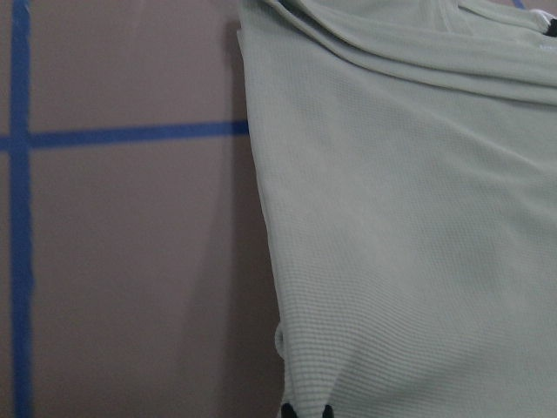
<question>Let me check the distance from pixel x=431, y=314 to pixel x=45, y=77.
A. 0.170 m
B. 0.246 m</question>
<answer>B</answer>
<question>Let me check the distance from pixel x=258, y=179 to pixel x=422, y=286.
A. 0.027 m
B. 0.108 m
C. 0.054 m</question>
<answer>B</answer>
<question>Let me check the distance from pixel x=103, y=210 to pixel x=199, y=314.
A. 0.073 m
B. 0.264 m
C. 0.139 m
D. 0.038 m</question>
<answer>A</answer>
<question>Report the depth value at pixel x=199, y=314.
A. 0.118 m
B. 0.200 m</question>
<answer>B</answer>
